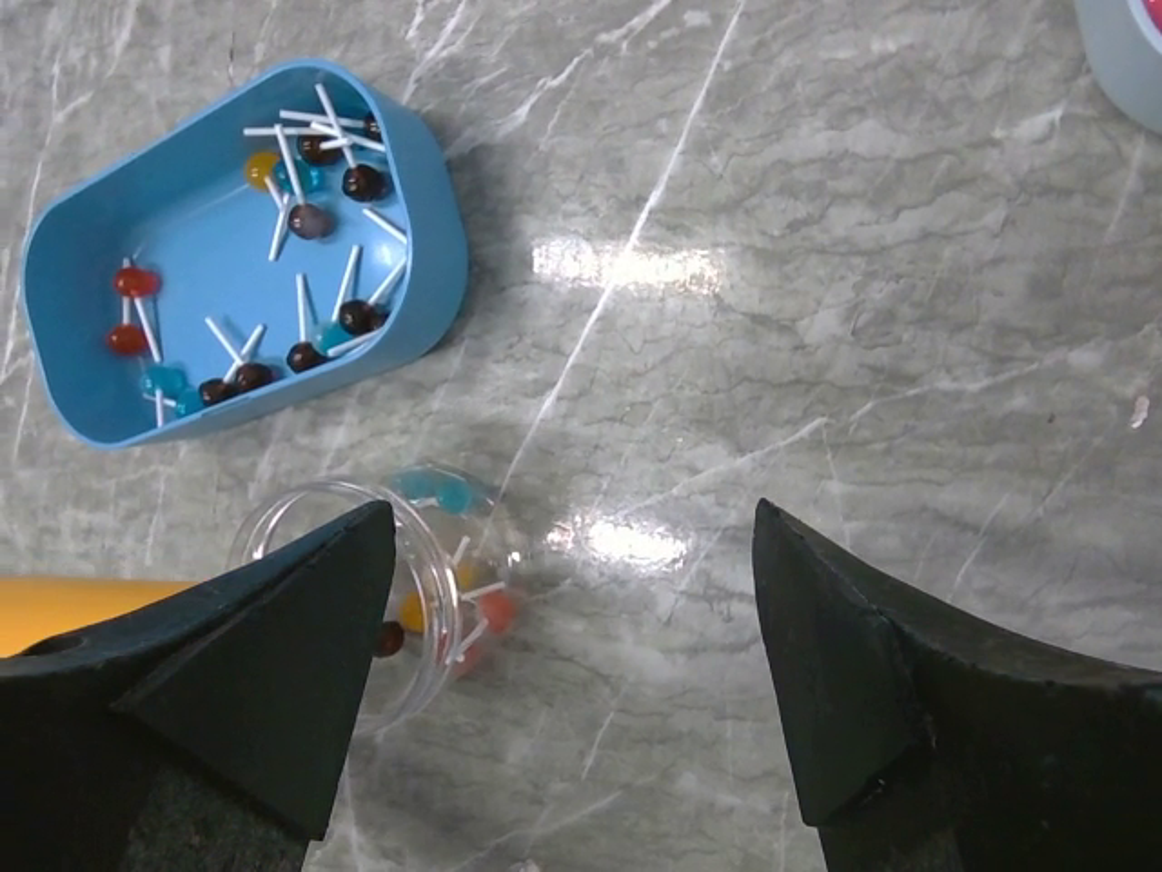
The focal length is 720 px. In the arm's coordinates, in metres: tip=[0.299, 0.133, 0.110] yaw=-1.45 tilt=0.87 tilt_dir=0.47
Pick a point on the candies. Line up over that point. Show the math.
Candies: at (309, 173)
Spot straight below the gripper: (693, 466)
Error right in the image ≈ -0.149 m
Error up in the image ≈ 0.108 m
Image right, in the arm's axes = (cos(yaw), sin(yaw)) = (cos(-1.45), sin(-1.45)) = (0.121, -0.993)
Image up, in the arm's axes = (-sin(yaw), cos(yaw)) = (0.993, 0.121)
Move = error right × image right + error up × image up = -0.149 × (0.121, -0.993) + 0.108 × (0.993, 0.121) = (0.089, 0.161) m
New position = tip + move = (0.299, 0.133) + (0.089, 0.161) = (0.388, 0.294) m
Distance to move = √(0.089² + 0.161²) = 0.184 m
Lined up before the move (within 0.02 m)? 0.184 ≥ 0.02, so no
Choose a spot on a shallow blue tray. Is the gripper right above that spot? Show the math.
Shallow blue tray: at (109, 200)
Spot straight below the gripper: (693, 466)
Error right in the image ≈ -0.230 m
Error up in the image ≈ 0.100 m
Image right, in the arm's axes = (cos(yaw), sin(yaw)) = (cos(-1.45), sin(-1.45)) = (0.121, -0.993)
Image up, in the arm's axes = (-sin(yaw), cos(yaw)) = (0.993, 0.121)
Move = error right × image right + error up × image up = -0.230 × (0.121, -0.993) + 0.100 × (0.993, 0.121) = (0.071, 0.240) m
New position = tip + move = (0.299, 0.133) + (0.071, 0.240) = (0.370, 0.373) m
Distance to move = √(0.071² + 0.240²) = 0.250 m
Lined up (within 0.02 m)? 0.250 ≥ 0.02, so no
